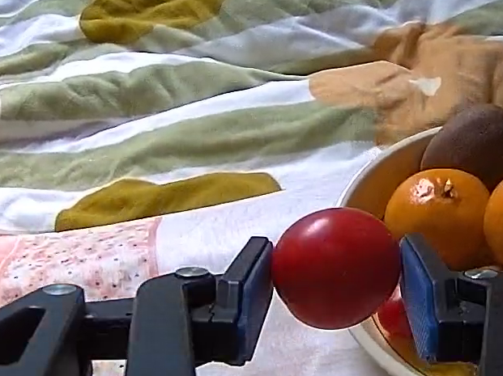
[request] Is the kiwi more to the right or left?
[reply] right
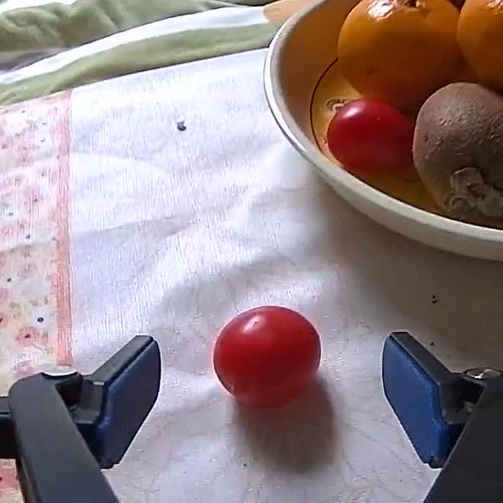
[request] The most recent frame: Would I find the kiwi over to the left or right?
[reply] right
